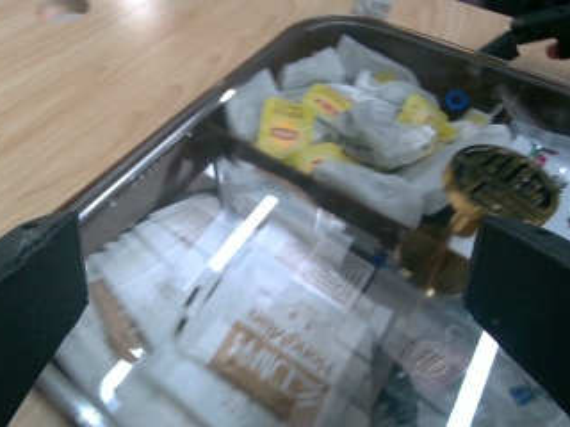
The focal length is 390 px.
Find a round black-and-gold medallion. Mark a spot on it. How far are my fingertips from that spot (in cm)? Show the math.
Where the fingertips would meet: pixel (271, 239), depth: about 11.4 cm
Round black-and-gold medallion: pixel (497, 184), depth: about 11.9 cm
Forward = object depth - fingertip depth = 11.9 - 11.4 = 0.5 cm
Right of the fingertips: about 7.1 cm
Down from the fingertips: about -1.7 cm
Straight-line distance = sqrt(forward^2 + right^2 + down^2) = sqrt(0.5^2 + 7.1^2 + (-1.7)^2) = 7.3 cm
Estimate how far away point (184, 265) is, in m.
0.17
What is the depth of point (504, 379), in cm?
12.7
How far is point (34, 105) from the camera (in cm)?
27.9
